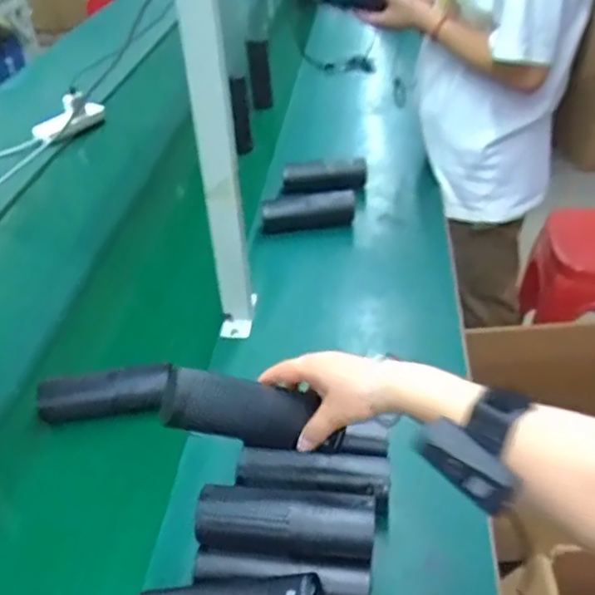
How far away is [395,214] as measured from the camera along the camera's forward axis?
117.7 cm

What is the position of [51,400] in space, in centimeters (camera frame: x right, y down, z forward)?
(-30.2, 12.7, 78.1)

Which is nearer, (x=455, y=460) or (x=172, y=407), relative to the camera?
(x=455, y=460)

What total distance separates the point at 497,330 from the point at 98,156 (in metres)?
1.066

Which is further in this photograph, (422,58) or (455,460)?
(422,58)

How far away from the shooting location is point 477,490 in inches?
16.56

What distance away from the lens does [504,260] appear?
139.2 centimetres

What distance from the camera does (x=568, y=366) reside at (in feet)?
4.752

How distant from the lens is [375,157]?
5.739 ft

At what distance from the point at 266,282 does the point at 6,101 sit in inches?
45.34

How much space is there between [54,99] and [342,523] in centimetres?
153.5

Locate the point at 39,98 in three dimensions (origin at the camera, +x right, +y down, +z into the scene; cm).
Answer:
(-70.2, -54.1, 173.5)

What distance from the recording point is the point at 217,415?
22.06 inches

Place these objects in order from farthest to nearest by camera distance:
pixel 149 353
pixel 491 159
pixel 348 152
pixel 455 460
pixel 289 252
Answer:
pixel 348 152 > pixel 491 159 > pixel 289 252 > pixel 149 353 > pixel 455 460

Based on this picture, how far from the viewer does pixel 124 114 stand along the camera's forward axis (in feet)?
5.064

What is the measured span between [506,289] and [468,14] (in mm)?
581

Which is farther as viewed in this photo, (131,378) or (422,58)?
(422,58)

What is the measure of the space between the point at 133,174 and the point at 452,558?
4.195 ft

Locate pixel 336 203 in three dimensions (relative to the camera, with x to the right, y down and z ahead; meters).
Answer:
(0.071, -0.170, 1.152)

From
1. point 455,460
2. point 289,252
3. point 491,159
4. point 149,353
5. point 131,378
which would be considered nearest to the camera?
point 455,460

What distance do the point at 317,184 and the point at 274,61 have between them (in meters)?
0.596

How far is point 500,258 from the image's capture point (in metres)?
1.386

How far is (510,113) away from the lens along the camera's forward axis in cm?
132.2
